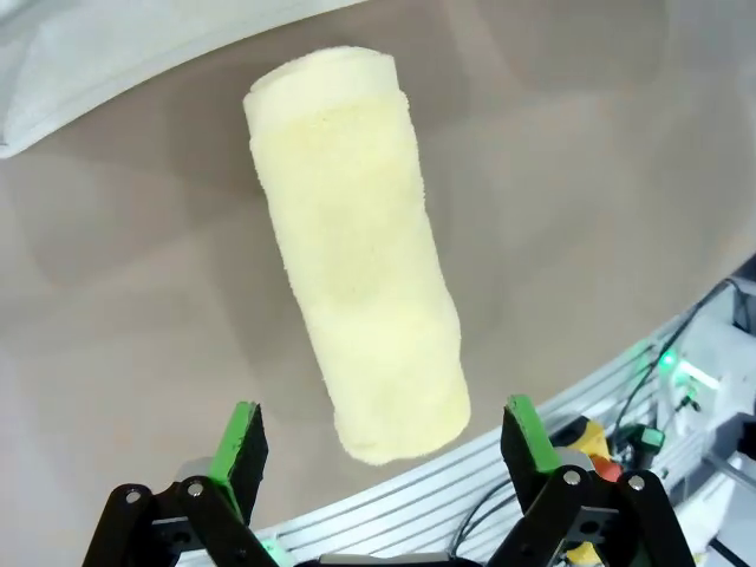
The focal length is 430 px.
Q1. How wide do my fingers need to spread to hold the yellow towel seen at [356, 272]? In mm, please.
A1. around 71 mm

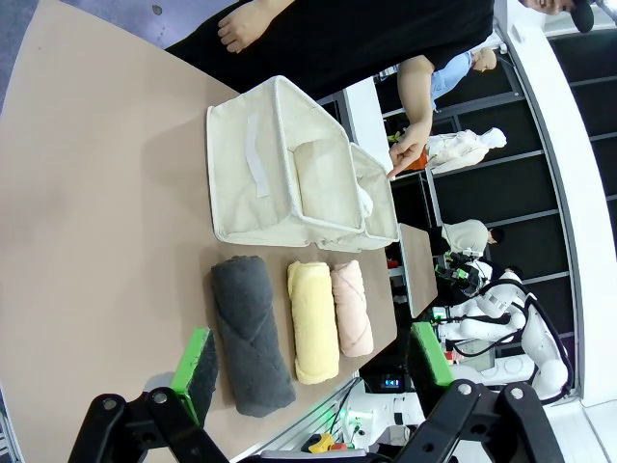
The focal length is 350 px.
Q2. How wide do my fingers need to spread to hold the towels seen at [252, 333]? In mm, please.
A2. around 77 mm

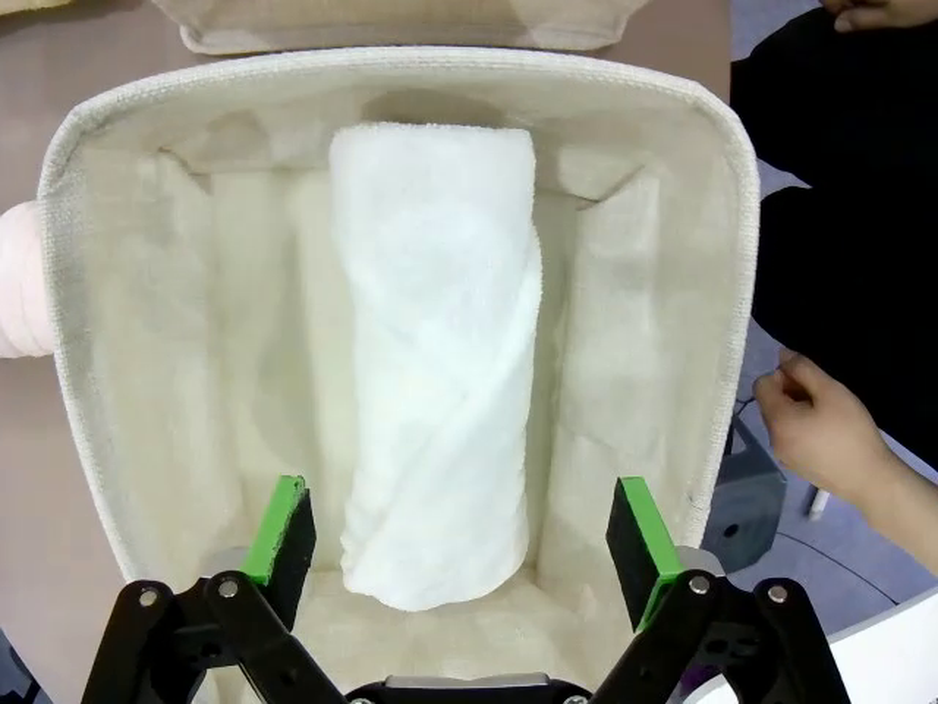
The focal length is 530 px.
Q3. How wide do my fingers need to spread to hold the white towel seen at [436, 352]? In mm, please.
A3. around 69 mm

